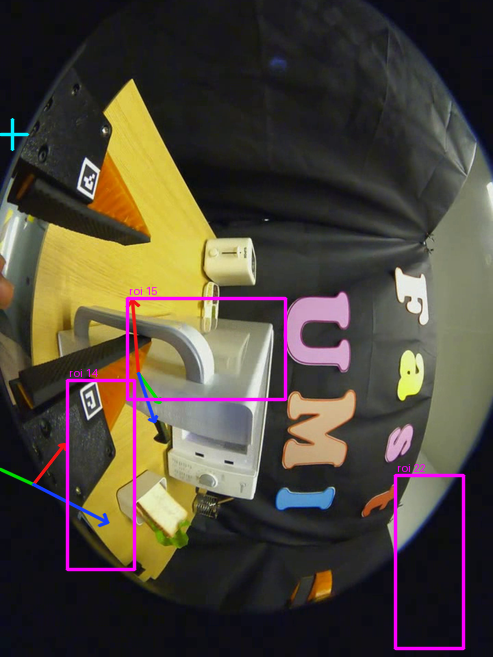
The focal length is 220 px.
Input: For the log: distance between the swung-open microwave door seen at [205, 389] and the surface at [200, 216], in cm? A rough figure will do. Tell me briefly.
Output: Close to 58 centimeters.
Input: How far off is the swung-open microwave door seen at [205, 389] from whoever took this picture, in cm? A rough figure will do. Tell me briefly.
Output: Close to 13 centimeters.
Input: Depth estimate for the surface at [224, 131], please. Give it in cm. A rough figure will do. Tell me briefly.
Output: About 41 centimeters.
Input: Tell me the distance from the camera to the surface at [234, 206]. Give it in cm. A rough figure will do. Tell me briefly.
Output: Estimated at 76 centimeters.
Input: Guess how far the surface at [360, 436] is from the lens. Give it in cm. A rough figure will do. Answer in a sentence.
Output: I'd say 72 centimeters.
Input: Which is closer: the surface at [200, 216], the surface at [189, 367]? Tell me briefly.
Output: the surface at [189, 367]
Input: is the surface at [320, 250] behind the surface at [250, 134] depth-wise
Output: Yes
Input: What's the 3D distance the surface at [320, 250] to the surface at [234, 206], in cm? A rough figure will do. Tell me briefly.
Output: roughly 46 centimeters
